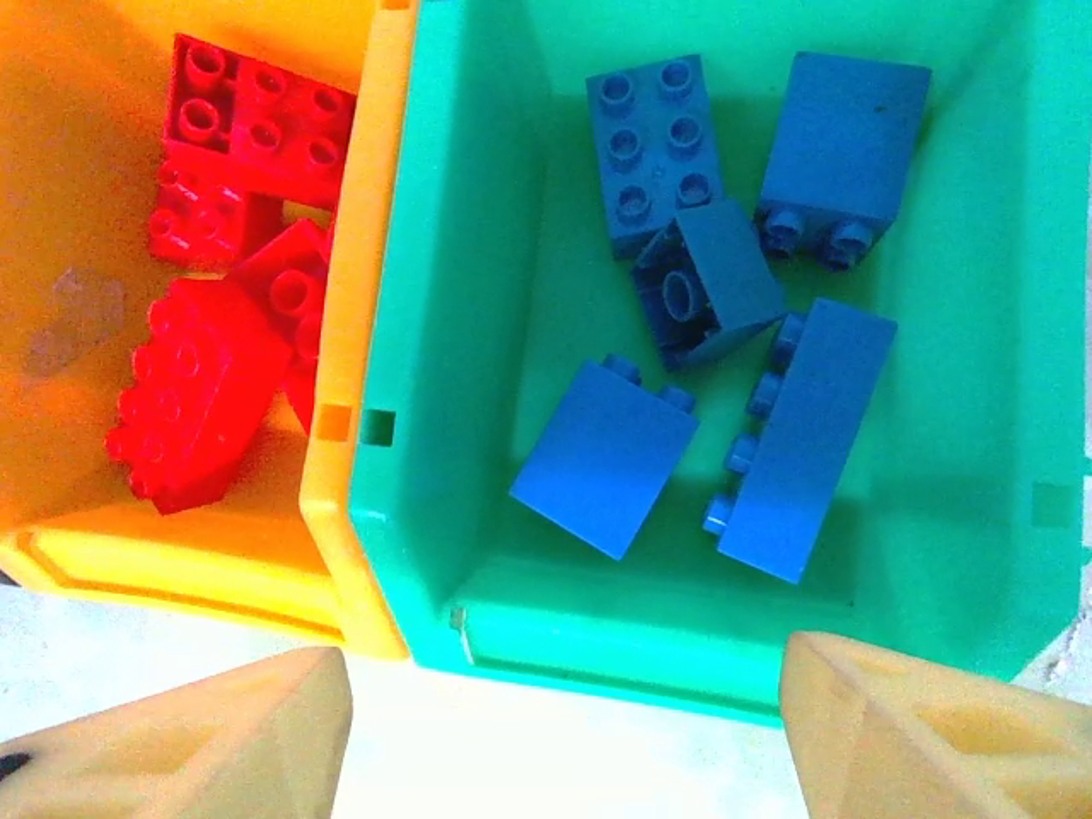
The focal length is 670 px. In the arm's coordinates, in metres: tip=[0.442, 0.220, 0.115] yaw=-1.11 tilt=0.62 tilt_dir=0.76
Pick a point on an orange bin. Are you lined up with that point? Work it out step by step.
Orange bin: pixel (350, 463)
Spot straight below the gripper: (614, 613)
Gap right in the picture ≈ -0.044 m
Gap up in the picture ≈ 0.032 m
Picture right, in the arm's axes = (cos(yaw), sin(yaw)) = (cos(-1.11), sin(-1.11)) = (0.445, -0.896)
Picture up, in the arm's axes = (-sin(yaw), cos(yaw)) = (0.896, 0.445)
Move = gap right * picture right + gap up * picture up = -0.044 * (0.445, -0.896) + 0.032 * (0.896, 0.445) = (0.009, 0.054) m
New position = tip + move = (0.442, 0.220) + (0.009, 0.054) = (0.451, 0.274) m
Distance to move = sqrt(0.009^2 + 0.054^2) = 0.055 m
Lined up (within 0.02 m)? 0.055 >= 0.02, so no
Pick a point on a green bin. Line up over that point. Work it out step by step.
Green bin: pixel (478, 222)
Spot straight below the gripper: (614, 613)
Gap right in the picture ≈ -0.025 m
Gap up in the picture ≈ 0.086 m
Picture right, in the arm's axes = (cos(yaw), sin(yaw)) = (cos(-1.11), sin(-1.11)) = (0.445, -0.896)
Picture up, in the arm's axes = (-sin(yaw), cos(yaw)) = (0.896, 0.445)
Move = gap right * picture right + gap up * picture up = -0.025 * (0.445, -0.896) + 0.086 * (0.896, 0.445) = (0.066, 0.061) m
New position = tip + move = (0.442, 0.220) + (0.066, 0.061) = (0.508, 0.281) m
Distance to move = sqrt(0.066^2 + 0.061^2) = 0.090 m
Lined up before the move (within 0.02 m)? 0.090 >= 0.02, so no
